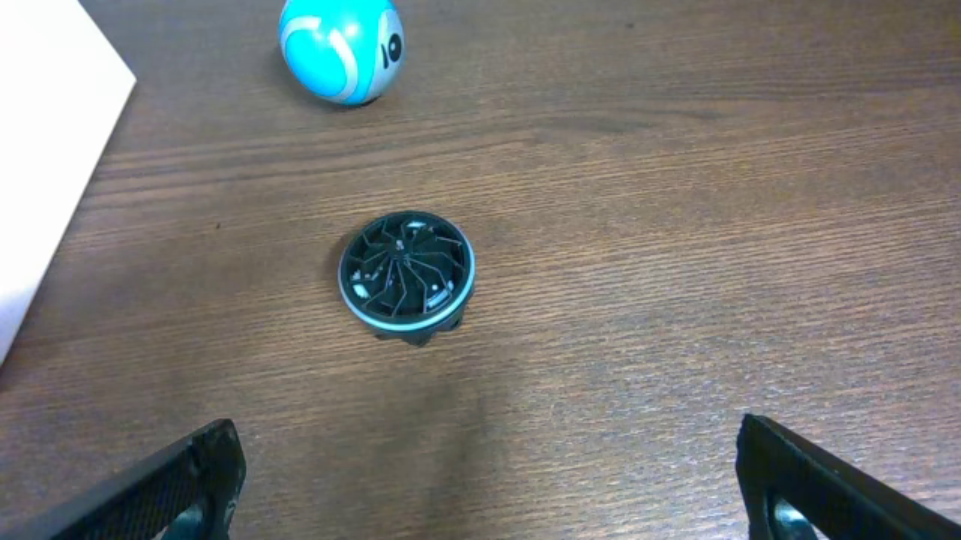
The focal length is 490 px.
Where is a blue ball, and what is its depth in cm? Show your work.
Pixel: (341, 35)
Endpoints: (283, 52), (404, 52)
Size in the image = 404 - 283 = 121 px
True size ~ 5.8 cm
Distance from the camera = focal length * true size / size in the image = 490 * 5.8 / 121 = 23.5 cm
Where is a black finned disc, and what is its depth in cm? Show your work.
Pixel: (406, 276)
Endpoints: (339, 266), (473, 279)
Size in the image = sqrt((473 - 339)**2 + (279 - 266)**2) = 135 px
True size ~ 5.3 cm
Distance from the camera = focal length * true size / size in the image = 490 * 5.3 / 135 = 19.2 cm
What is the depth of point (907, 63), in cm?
27.3
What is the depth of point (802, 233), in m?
0.218
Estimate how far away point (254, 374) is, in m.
0.191
